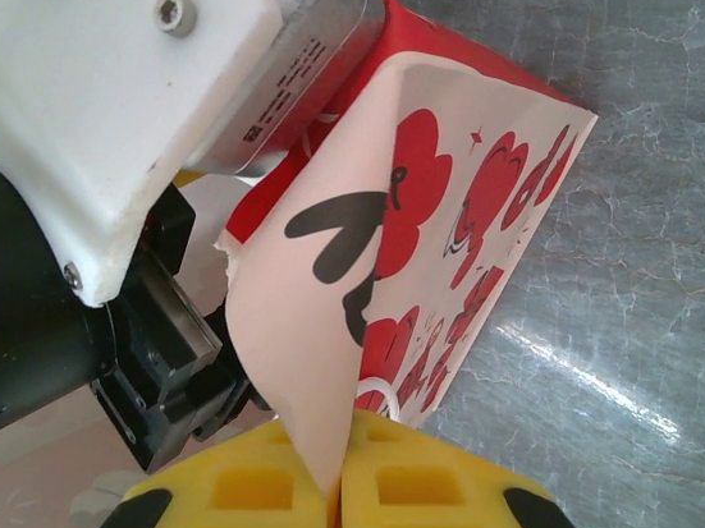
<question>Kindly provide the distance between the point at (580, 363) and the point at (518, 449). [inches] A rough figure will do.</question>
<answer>3 inches.</answer>
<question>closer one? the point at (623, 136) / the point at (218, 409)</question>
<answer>The point at (218, 409).</answer>
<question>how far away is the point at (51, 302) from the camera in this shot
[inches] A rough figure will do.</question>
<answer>4 inches.</answer>
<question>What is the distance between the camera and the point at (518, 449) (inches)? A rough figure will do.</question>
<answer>13 inches.</answer>
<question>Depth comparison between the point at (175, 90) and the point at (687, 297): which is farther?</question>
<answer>The point at (687, 297).</answer>
